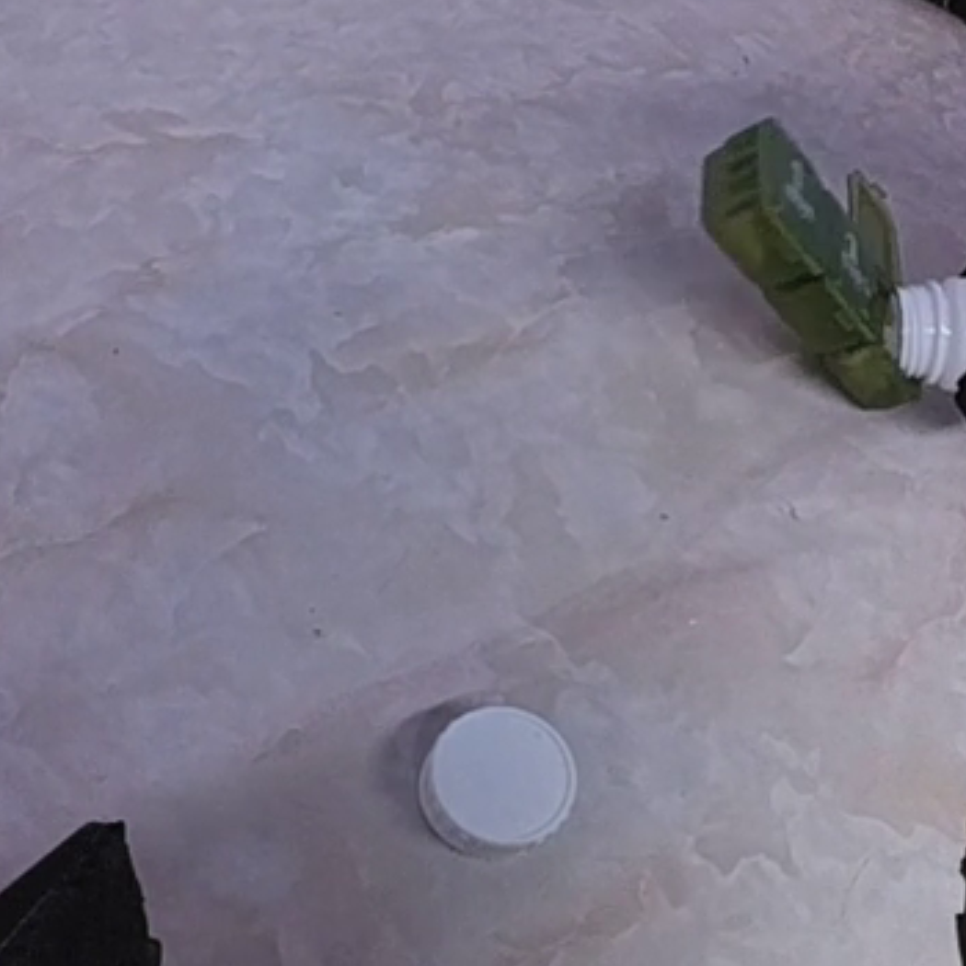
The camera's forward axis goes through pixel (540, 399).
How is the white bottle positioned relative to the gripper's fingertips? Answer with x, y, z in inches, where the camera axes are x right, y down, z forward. (4.4, -2.8, 6.3)
